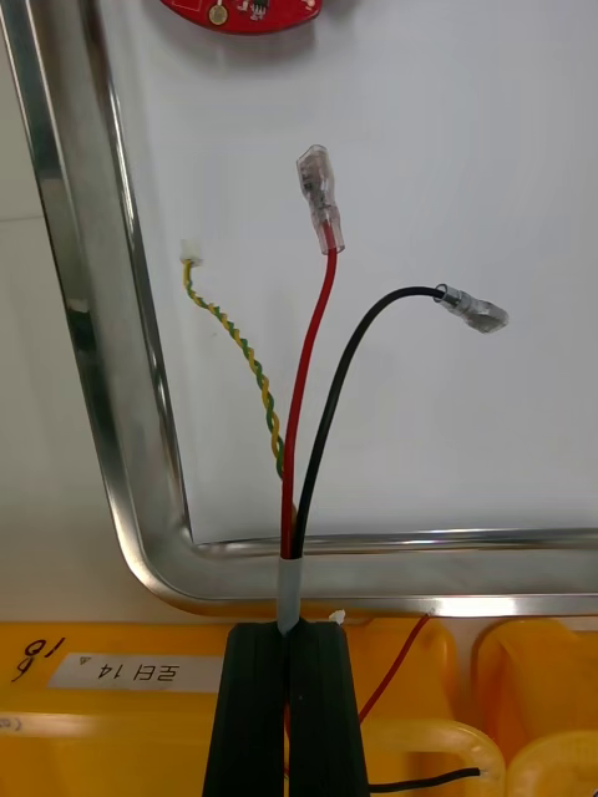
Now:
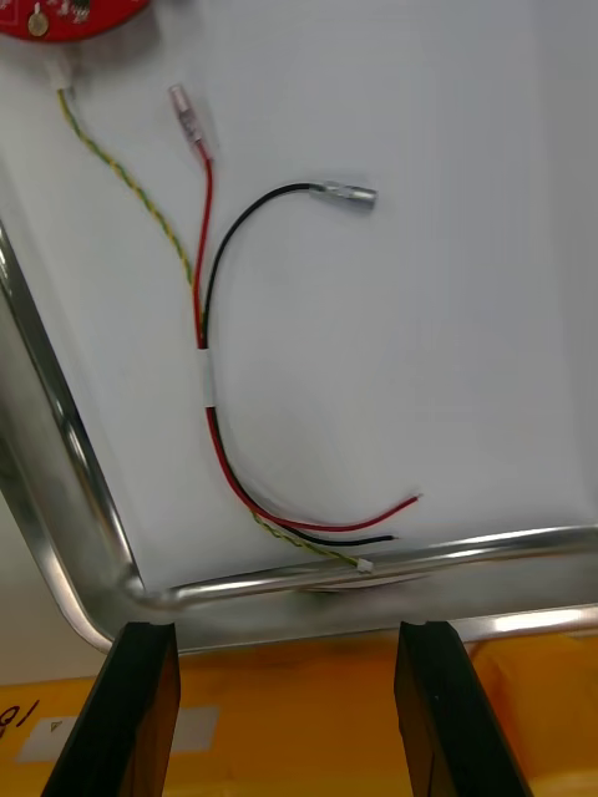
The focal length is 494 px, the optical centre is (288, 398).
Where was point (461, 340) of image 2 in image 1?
[525, 349]
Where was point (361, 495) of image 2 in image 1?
[411, 476]
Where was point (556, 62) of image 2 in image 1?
out of view
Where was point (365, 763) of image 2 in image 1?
[395, 711]
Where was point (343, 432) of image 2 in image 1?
[406, 417]
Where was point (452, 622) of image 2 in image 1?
[482, 596]
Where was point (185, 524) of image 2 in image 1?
[242, 484]
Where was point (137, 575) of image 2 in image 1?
[187, 526]
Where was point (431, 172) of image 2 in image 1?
[527, 200]
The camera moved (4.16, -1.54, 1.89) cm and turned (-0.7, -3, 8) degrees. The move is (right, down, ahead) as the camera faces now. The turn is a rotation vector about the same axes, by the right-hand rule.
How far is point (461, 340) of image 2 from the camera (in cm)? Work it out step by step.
Same point in image 1: (525, 349)
Lens distortion: small
Corrected for the turn = (525, 349) rotated by (0.7, 3, -8) degrees = (548, 306)
Shift in x = 548 − 461 = 87 px
Pixels from centre = 548 − 288 = 260 px
Depth = (focal length × move right − pixels from centre × move ahead) ÷ shift = (494 × 4.16 − 260 × 1.89) ÷ 87 = (2055.04 − 491.4) ÷ 87 = 1563.64 ÷ 87 = 18.0 cm
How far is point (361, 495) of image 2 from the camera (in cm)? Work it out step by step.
Same point in image 1: (411, 476)
Lens distortion: small
Corrected for the turn = (411, 476) rotated by (0.7, 3, -8) degrees = (448, 451)
Shift in x = 448 − 361 = 87 px
Pixels from centre = 448 − 288 = 160 px
Depth = (focal length × move right − pixels from centre × move ahead) ÷ shift = (494 × 4.16 − 160 × 1.89) ÷ 87 = (2055.04 − 302.4) ÷ 87 = 1752.64 ÷ 87 = 20.1 cm
